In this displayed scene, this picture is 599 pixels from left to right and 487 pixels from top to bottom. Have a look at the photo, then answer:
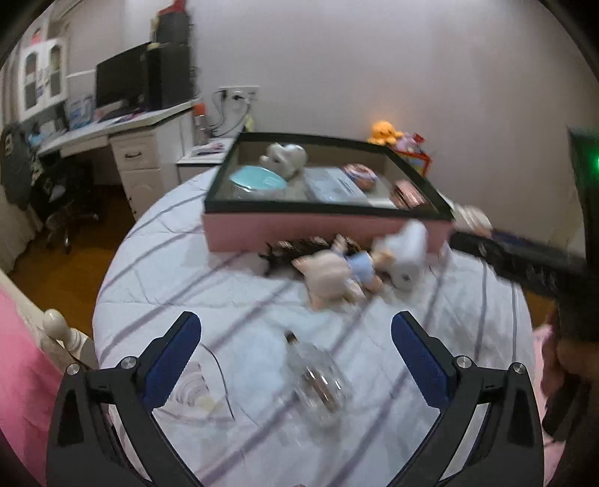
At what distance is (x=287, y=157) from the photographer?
322 mm

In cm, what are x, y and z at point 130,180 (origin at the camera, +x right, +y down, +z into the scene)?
(-85.3, -34.4, 95.0)

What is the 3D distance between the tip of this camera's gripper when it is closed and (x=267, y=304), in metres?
0.062

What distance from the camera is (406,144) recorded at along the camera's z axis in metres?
1.117

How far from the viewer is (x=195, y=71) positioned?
3.337 ft

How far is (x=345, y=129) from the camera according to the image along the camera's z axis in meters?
1.259

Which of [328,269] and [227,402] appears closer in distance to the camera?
[227,402]

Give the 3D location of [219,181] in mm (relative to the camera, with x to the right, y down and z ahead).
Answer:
(-86, -76, 250)

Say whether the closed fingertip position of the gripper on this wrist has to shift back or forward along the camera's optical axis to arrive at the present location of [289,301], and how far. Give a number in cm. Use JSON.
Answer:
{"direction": "forward", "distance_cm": 6.0}

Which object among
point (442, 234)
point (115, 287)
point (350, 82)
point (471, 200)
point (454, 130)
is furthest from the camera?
point (471, 200)

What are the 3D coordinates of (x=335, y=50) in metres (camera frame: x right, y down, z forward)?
(0.230, -1.100, 0.928)

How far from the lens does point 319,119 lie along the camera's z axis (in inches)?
48.46

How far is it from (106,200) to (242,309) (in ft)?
6.974

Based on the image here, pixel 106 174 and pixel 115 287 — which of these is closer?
pixel 115 287

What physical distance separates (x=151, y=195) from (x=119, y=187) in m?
1.035

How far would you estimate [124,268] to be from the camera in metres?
0.194

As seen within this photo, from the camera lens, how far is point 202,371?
0.136 meters

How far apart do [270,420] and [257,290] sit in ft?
0.359

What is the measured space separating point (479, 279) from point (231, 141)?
137.6 centimetres

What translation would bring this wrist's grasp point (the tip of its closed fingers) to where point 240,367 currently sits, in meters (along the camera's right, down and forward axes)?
(-0.037, 0.050, 0.013)

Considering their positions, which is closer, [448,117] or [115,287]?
[115,287]

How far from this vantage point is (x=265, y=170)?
0.284 m

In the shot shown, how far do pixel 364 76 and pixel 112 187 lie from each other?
7.301 ft

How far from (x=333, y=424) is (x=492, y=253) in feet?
0.516

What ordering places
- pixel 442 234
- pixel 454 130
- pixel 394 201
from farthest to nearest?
pixel 454 130
pixel 394 201
pixel 442 234

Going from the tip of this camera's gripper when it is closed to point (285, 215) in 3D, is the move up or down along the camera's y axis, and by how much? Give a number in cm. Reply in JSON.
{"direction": "up", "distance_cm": 6.2}

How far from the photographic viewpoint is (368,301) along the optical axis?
198 mm
